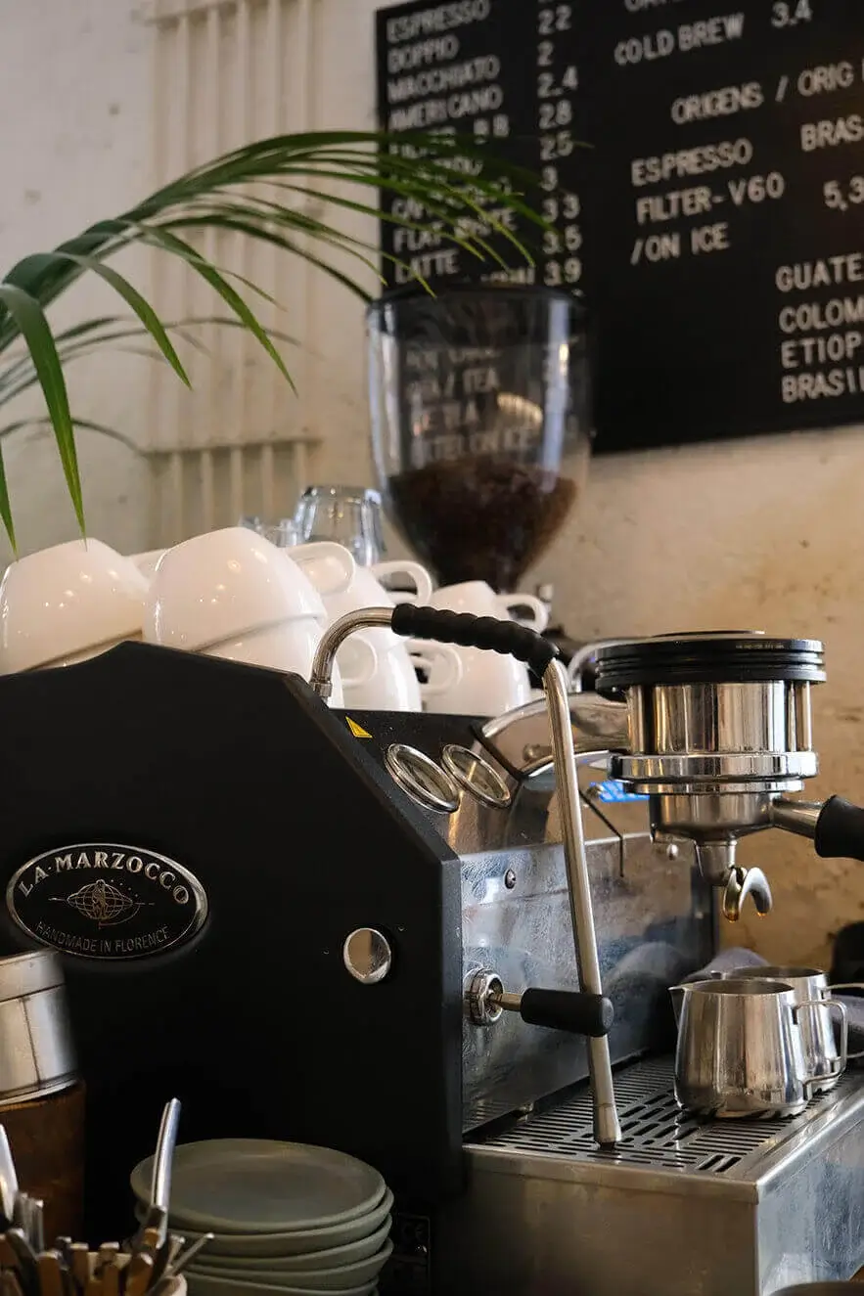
1. I want to know how far the round metal cap on machine at (707, 661) is from the camera. Report lengths in cm. Just the number.
120.6
2. 70 centimetres — is the machine drip tray at (663, 1128) closer than that to the camera? Yes or no?
No
3. What distance is there between the machine drip tray at (663, 1128) and the white ceramic cup at (238, 586)? Report lengths in cm. Just the number.
38.2
4. If I'm looking through this camera, how far away is the white ceramic cup at (238, 586)? Report lengths in cm. Just the number.
124.8
5. The round metal cap on machine at (707, 661) is how far from the spot at (205, 912)? Report lengths in cm. Just the number.
30.5
